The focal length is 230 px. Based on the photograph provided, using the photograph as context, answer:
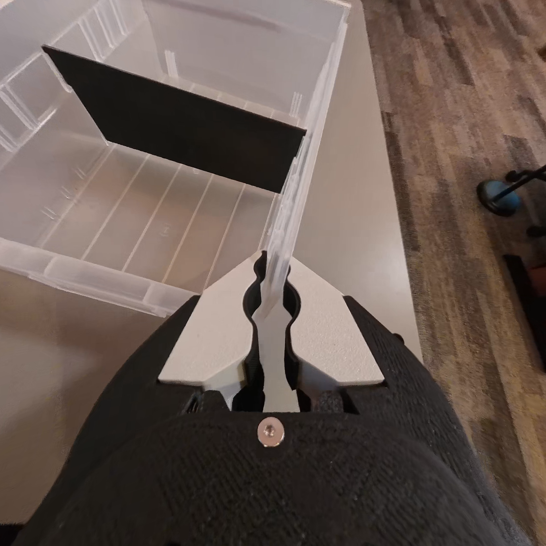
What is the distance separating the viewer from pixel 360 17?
410 millimetres

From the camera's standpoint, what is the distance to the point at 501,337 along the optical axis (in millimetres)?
1032

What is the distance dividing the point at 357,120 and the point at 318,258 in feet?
0.717

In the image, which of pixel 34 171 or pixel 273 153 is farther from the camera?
pixel 34 171

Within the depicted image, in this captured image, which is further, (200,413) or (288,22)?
(288,22)

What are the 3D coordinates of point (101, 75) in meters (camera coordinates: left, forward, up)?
(0.124, 0.166, 0.143)

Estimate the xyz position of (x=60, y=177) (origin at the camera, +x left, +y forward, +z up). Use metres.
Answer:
(0.198, 0.213, 0.089)

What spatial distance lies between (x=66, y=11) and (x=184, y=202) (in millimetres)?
166

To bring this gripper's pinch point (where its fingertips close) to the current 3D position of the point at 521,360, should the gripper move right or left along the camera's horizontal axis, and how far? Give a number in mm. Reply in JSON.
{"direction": "right", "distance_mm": 1094}

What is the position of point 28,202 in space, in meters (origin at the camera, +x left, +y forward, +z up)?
(0.215, 0.201, 0.062)

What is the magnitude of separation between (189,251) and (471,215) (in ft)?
5.312

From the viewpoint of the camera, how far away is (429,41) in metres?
1.900

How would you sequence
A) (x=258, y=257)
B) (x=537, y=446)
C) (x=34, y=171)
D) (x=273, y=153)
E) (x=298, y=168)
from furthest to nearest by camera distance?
(x=537, y=446), (x=34, y=171), (x=273, y=153), (x=298, y=168), (x=258, y=257)

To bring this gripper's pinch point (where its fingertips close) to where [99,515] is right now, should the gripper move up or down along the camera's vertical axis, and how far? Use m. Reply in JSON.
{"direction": "down", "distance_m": 0.055}

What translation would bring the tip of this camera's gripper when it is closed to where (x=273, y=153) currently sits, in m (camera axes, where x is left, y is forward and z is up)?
(0.000, 0.034, 0.085)

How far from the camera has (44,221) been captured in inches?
7.82

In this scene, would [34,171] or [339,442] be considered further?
[34,171]

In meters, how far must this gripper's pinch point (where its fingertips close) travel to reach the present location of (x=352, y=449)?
0.118

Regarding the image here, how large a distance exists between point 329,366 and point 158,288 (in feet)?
0.390

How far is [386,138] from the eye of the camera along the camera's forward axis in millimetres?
1399

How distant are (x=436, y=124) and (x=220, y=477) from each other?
2098 millimetres

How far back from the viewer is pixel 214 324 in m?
0.083

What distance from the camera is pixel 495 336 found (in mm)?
1030

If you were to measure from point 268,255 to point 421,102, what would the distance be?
2117 mm

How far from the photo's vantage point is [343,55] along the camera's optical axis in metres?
0.359

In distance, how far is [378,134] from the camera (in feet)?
0.998

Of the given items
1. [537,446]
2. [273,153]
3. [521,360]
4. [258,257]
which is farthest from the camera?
[521,360]
